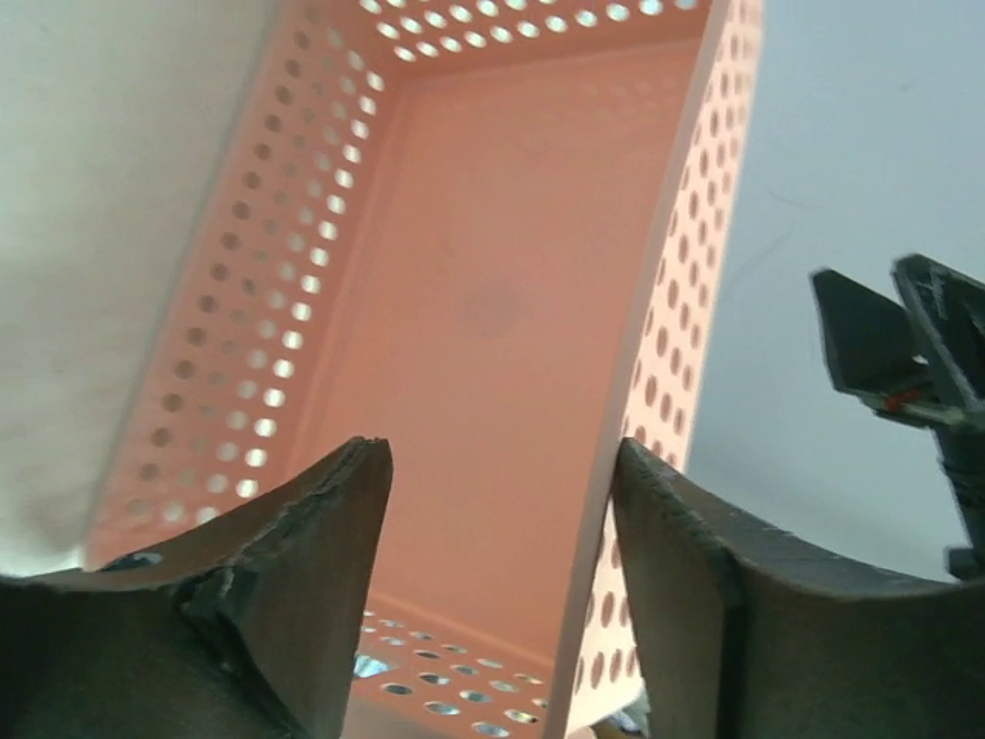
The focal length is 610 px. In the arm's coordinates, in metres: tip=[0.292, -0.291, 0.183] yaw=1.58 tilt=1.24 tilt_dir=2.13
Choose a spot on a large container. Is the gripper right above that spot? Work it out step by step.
Large container: pixel (464, 188)
Spot straight below the gripper: (56, 364)
Gap right in the image ≈ 0.133 m
Gap up in the image ≈ 0.054 m
Image right, in the arm's axes = (cos(yaw), sin(yaw)) = (cos(1.58), sin(1.58)) = (-0.009, 1.000)
Image up, in the arm's axes = (-sin(yaw), cos(yaw)) = (-1.000, -0.009)
Move = gap right × image right + gap up × image up = 0.133 × (-0.009, 1.000) + 0.054 × (-1.000, -0.009) = (-0.055, 0.133) m
New position = tip + move = (0.292, -0.291) + (-0.055, 0.133) = (0.237, -0.158) m
Distance to move = √((-0.055)² + 0.133²) = 0.144 m
Lined up (within 0.02 m)? 0.144 ≥ 0.02, so no
